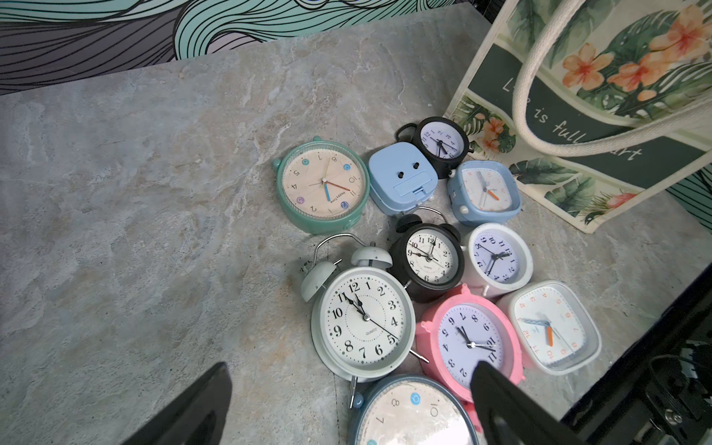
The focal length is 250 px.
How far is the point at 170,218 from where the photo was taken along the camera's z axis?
1.062 ft

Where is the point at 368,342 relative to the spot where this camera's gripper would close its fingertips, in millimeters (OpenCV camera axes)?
(18, 60, 158)

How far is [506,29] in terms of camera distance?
29.8 cm

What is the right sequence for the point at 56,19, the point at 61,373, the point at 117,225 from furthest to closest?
the point at 56,19
the point at 117,225
the point at 61,373

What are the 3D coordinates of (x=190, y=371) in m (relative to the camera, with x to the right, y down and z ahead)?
(-0.169, 0.141, 0.261)

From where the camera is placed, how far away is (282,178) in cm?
32.5

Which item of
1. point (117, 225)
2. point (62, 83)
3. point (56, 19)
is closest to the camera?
point (117, 225)

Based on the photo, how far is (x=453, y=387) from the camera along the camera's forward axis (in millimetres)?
252

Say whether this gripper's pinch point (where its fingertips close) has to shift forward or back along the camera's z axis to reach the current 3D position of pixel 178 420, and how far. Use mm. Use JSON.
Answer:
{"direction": "back", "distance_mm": 30}

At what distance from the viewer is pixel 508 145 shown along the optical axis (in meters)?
0.381

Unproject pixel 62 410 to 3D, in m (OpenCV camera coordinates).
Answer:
(-0.278, 0.164, 0.238)

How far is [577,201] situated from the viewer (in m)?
0.371

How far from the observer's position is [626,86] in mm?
251

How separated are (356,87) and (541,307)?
0.434 m

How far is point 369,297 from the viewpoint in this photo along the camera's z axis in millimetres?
271

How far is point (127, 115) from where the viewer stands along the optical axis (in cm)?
37.9

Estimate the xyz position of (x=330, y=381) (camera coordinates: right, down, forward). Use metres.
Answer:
(-0.022, 0.158, 0.274)

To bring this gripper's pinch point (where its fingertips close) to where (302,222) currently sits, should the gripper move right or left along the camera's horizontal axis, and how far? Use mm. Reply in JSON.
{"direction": "left", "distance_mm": 63}

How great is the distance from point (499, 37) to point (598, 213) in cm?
27.6

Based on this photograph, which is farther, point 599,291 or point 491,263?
point 599,291

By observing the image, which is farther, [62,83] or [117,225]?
[62,83]

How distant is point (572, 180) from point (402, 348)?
13.18 inches

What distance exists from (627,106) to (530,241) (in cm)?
18.4

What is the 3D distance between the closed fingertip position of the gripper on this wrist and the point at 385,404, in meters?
0.184

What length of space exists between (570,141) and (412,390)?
0.338m

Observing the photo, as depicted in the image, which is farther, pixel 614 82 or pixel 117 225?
pixel 117 225

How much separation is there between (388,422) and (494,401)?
20.0 centimetres
